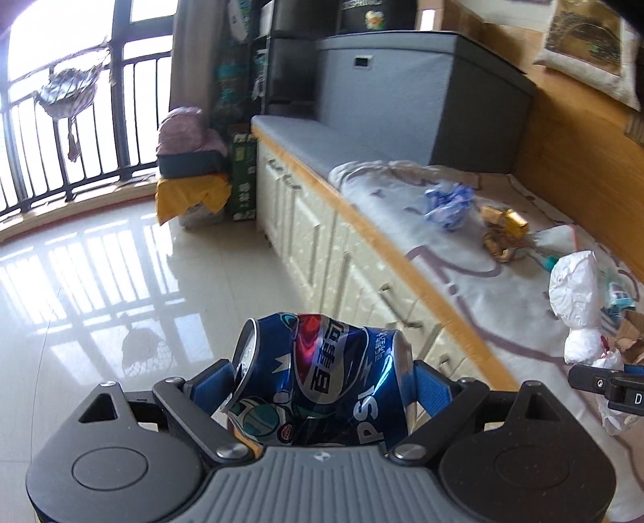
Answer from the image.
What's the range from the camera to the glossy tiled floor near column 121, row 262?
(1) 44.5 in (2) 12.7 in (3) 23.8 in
(1)
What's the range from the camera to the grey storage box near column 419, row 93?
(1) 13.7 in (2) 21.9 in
(2)
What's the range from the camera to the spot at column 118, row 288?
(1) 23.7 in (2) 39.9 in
(2)
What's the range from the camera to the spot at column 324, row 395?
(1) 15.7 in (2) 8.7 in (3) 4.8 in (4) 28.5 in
(3)
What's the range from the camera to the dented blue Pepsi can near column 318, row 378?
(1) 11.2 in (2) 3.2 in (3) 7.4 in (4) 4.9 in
(4)
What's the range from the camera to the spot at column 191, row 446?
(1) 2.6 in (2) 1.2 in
(1)
